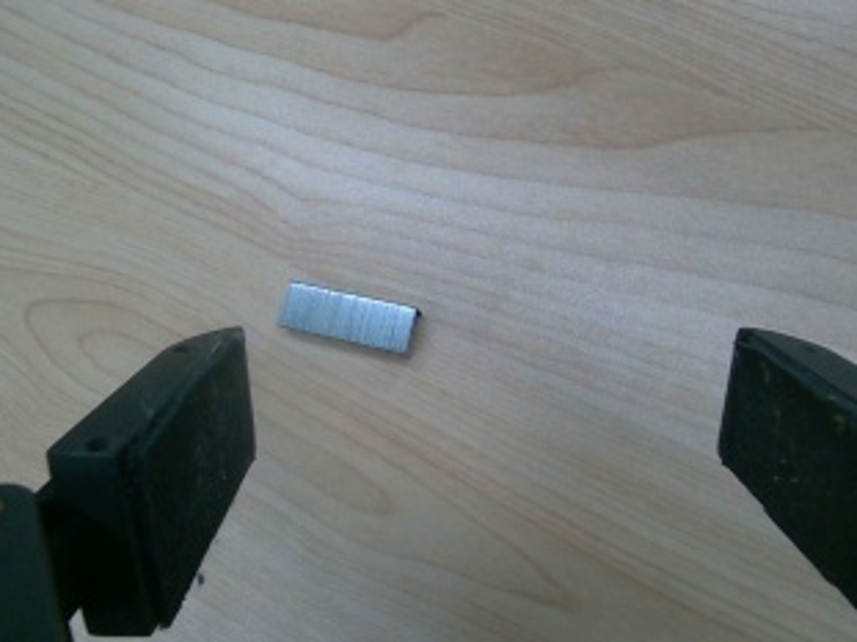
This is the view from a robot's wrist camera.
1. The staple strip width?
11 mm
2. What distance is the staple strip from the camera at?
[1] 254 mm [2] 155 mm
2
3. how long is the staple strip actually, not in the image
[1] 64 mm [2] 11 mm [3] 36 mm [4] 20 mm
3
